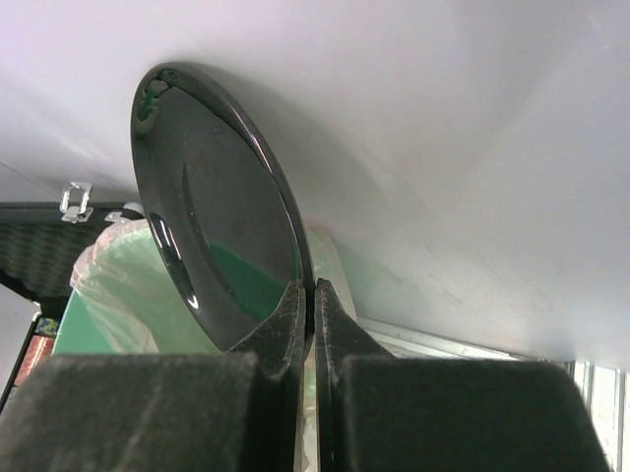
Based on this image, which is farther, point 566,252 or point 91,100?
point 91,100

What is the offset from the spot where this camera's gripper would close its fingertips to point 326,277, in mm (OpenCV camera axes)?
(8, 5, 102)

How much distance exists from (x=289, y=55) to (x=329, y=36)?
0.021m

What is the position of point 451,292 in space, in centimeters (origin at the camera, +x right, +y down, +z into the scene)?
(11.2, 4.3, 31.9)

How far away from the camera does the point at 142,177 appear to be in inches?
8.84

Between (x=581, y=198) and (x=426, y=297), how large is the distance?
7.70 inches

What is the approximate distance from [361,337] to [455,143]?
11.2 centimetres

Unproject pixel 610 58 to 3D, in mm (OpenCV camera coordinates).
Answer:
(88, -54, 114)

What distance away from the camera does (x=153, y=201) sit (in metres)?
0.230

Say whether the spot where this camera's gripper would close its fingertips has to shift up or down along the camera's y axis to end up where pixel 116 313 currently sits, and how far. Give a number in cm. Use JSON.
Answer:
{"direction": "down", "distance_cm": 4.1}

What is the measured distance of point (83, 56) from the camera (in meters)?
0.205

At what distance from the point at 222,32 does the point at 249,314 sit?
0.134m

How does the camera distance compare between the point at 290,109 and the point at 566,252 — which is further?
the point at 566,252

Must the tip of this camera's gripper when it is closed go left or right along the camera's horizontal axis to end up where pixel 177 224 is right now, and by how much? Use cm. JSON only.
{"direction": "left", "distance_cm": 8.0}

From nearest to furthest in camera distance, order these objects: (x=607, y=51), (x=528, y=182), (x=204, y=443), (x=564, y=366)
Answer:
(x=204, y=443) → (x=607, y=51) → (x=528, y=182) → (x=564, y=366)

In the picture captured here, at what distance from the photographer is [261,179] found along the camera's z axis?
0.158 meters

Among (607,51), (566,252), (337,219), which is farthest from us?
(337,219)

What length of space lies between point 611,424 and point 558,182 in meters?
0.378

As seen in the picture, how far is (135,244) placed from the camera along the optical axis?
12.05 inches

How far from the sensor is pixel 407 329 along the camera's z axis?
0.496 metres

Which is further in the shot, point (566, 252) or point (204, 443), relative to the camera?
point (566, 252)

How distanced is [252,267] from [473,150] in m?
0.117

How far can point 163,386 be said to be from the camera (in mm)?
33

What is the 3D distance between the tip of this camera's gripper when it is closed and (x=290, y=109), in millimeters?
88

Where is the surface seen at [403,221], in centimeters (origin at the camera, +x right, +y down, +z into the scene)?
(5.4, -1.1, 23.8)

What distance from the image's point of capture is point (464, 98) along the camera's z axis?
14.4 cm

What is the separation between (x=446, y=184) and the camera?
7.62 inches
